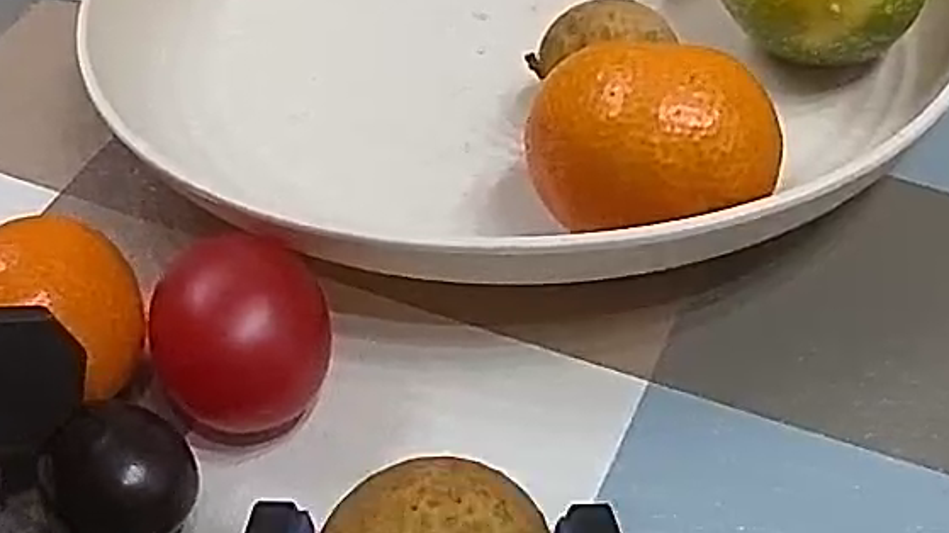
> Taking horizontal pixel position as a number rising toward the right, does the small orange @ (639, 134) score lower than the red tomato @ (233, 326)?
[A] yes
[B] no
B
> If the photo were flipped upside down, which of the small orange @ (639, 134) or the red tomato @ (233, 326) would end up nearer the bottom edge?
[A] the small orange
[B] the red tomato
A
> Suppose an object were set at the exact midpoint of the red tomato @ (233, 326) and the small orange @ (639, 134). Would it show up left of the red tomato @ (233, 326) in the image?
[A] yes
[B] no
B
